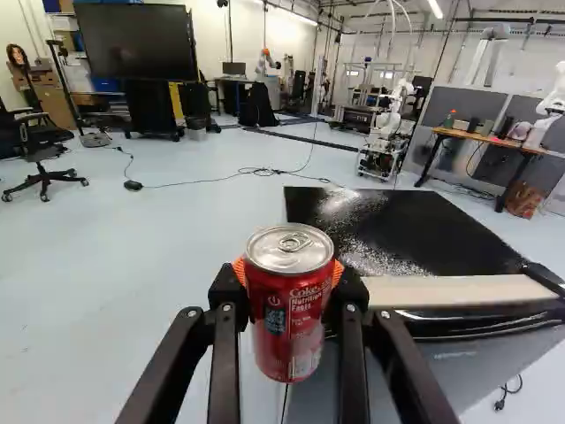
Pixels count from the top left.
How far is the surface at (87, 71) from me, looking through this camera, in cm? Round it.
387 cm

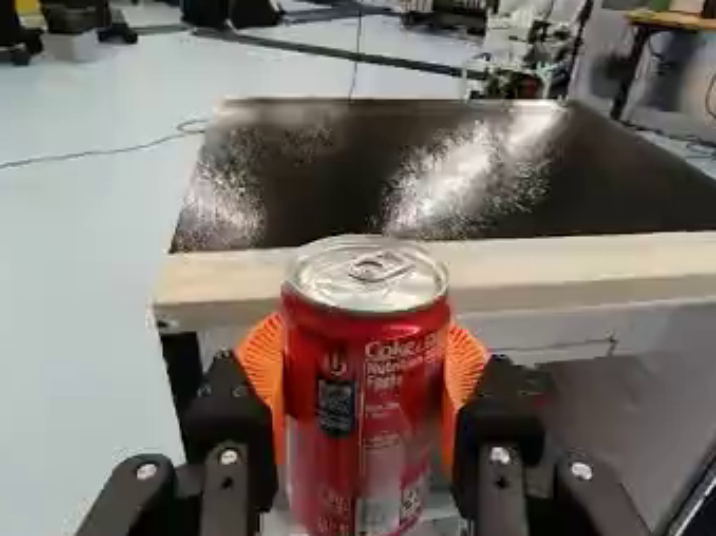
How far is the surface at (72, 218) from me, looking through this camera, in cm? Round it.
188 cm

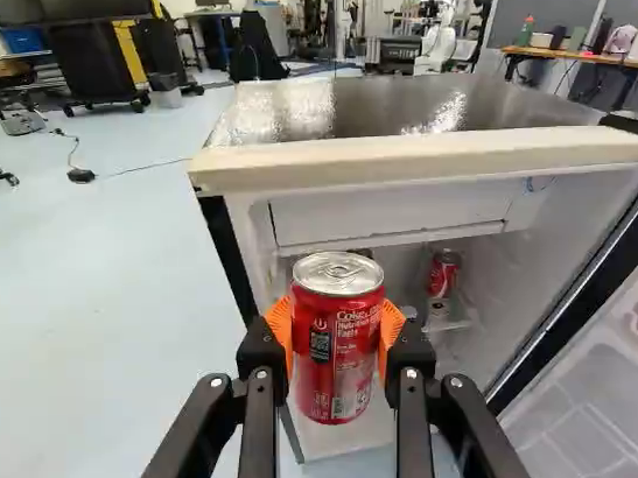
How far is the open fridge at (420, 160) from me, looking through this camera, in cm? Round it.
24 cm

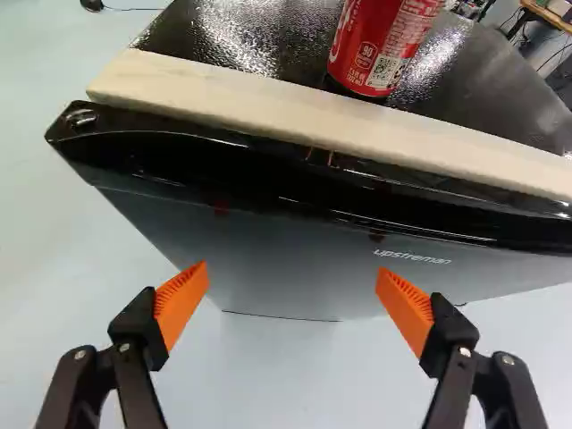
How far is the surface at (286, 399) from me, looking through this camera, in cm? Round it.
74 cm

